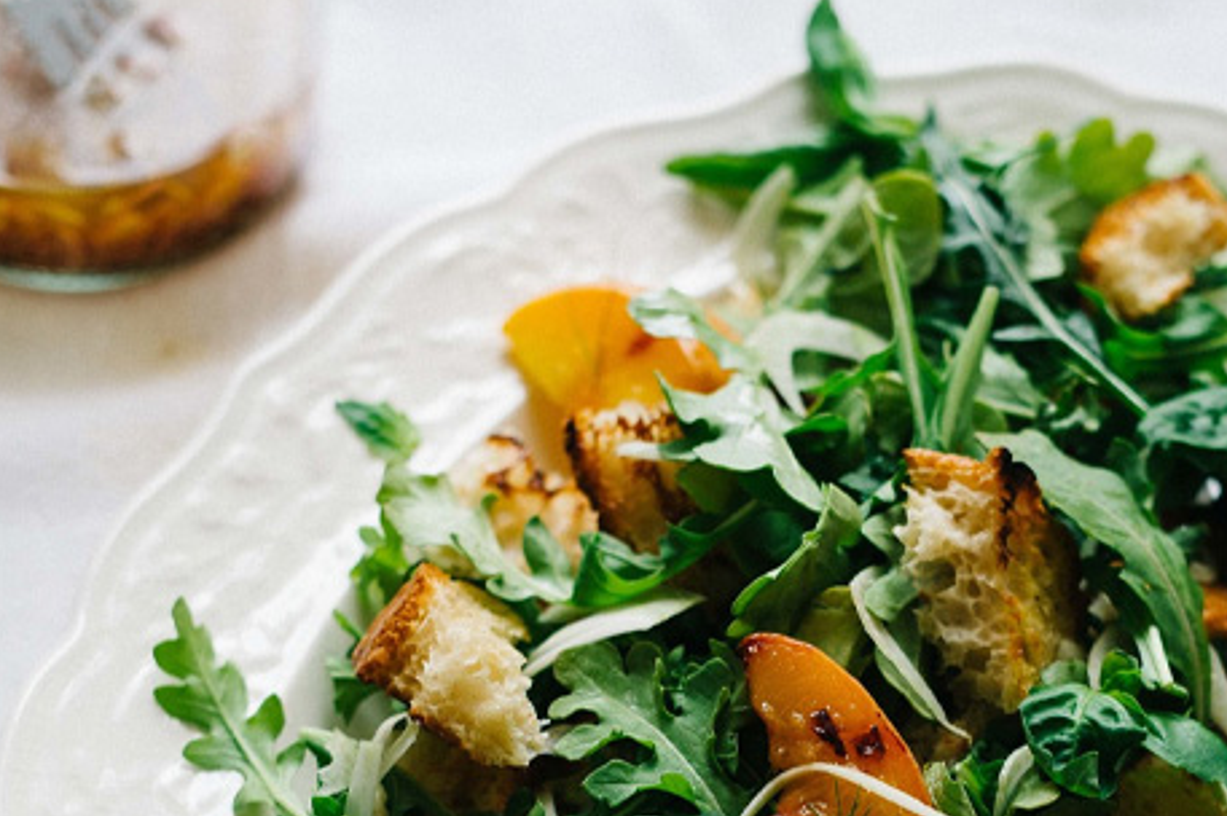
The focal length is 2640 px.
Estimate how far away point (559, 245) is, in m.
0.555
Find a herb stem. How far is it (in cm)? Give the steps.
Location: (1016, 275)
Edge pixels: (924, 135), (1134, 414)
Apparent size = sqrt((1134 - 924)^2 + (414 - 135)^2) = 349 px
Physical size: about 7.1 cm
Depth = focal length * physical size / apparent size = 2640 * 7.1 / 349 = 53.7 cm
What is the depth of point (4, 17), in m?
0.583
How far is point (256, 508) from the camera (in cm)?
50.7
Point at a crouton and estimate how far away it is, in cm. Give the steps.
Location: (989, 575)
Edge pixels: (962, 457), (1018, 704)
Apparent size = sqrt((1018 - 962)^2 + (704 - 457)^2) = 253 px
Physical size: about 4.4 cm
Depth = focal length * physical size / apparent size = 2640 * 4.4 / 253 = 45.9 cm
